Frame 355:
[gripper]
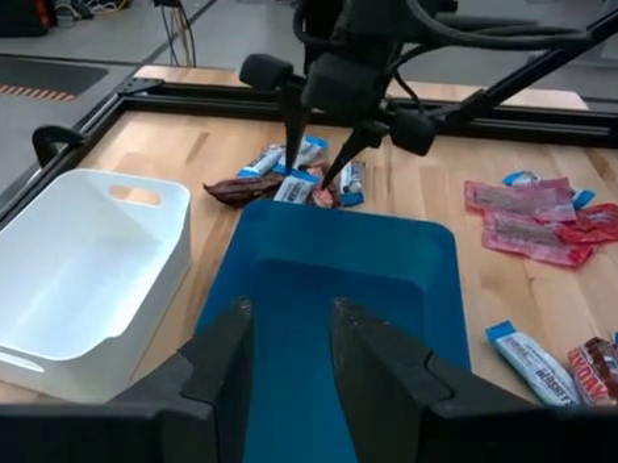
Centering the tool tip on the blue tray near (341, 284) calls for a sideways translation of 3 inches right.
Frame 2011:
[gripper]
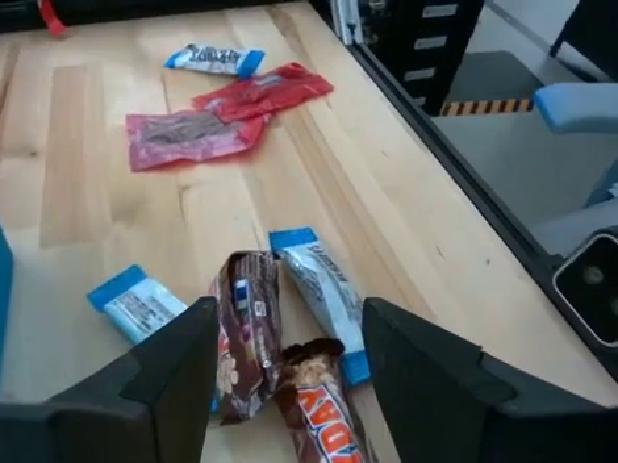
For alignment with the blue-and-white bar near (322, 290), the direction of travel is right.
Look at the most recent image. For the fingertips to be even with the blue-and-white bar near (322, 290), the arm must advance 4 inches.
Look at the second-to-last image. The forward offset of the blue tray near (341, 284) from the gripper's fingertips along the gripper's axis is 11 inches.
